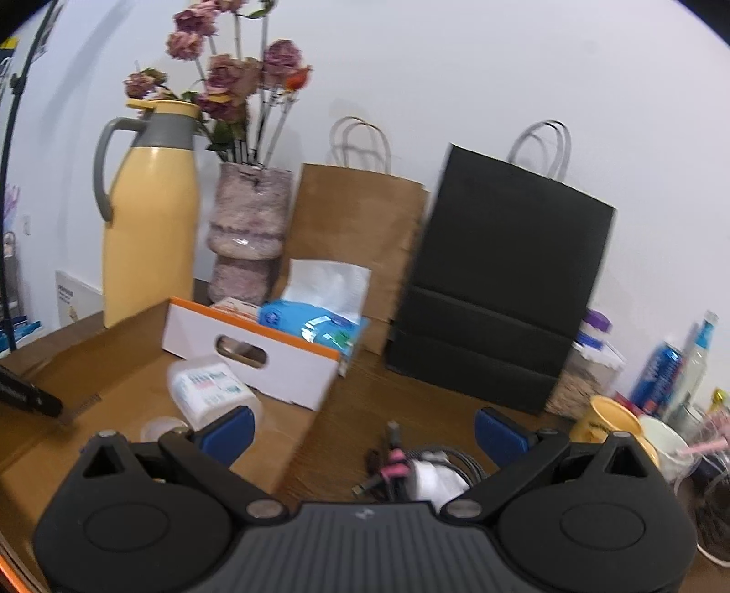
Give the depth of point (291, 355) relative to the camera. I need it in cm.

Looking through the camera, point (291, 355) is about 35.3 centimetres away.

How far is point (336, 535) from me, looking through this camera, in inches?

Relative to the camera, point (336, 535) sits at a depth of 1.9 inches.

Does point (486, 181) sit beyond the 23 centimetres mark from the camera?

yes

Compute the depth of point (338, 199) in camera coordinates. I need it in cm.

Looking through the camera, point (338, 199) is about 50.5 centimetres away.

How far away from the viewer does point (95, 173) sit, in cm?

Point (95, 173) has a depth from the camera of 26.3 centimetres.

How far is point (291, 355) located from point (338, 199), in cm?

The distance separating point (291, 355) and point (338, 199) is roughly 27.9 centimetres.

